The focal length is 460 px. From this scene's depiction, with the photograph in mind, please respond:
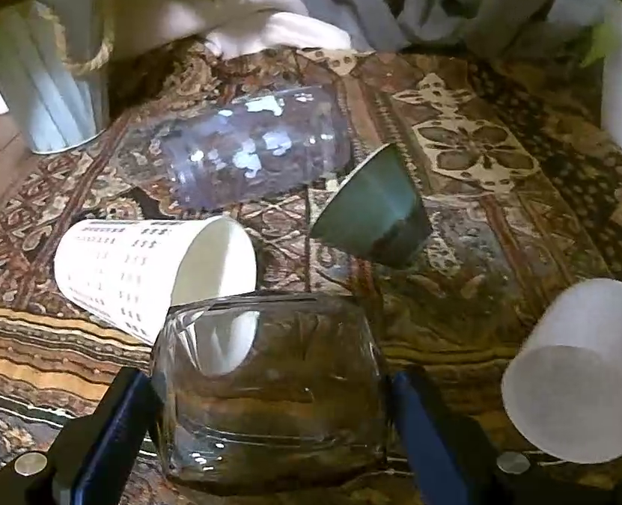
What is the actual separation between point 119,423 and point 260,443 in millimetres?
33

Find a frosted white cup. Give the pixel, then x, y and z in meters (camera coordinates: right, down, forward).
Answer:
(583,369), at (0.108, 0.045, 0.154)

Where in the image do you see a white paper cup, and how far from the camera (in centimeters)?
[155, 275], 18.5 centimeters

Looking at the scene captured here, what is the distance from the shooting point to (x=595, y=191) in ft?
1.104

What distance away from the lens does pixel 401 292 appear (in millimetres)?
259

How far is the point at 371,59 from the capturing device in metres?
0.477

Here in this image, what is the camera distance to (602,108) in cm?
40.6

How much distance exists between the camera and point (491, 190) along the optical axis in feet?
1.100

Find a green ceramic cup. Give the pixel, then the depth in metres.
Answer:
[373, 212], 0.244 metres

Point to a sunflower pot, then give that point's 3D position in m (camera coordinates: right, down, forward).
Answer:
[46, 77], at (-0.235, -0.160, 0.344)

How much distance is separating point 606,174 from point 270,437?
1.312 feet

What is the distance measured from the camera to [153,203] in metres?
0.330

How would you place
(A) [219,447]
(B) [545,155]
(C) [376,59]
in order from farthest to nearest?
(C) [376,59], (B) [545,155], (A) [219,447]

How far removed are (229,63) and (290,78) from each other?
0.079 metres

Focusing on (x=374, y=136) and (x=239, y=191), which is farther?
(x=374, y=136)

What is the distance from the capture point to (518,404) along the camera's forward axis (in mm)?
186

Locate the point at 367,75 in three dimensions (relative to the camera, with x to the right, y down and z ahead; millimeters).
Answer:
(66, -196, 482)

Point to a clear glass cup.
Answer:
[271,391]

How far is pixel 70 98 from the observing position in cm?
37.6

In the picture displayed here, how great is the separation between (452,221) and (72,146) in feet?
1.180

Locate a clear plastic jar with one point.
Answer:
(256,148)

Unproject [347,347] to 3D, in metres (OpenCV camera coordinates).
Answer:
(0.009, 0.023, 0.111)

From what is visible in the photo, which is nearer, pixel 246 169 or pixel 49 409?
pixel 49 409
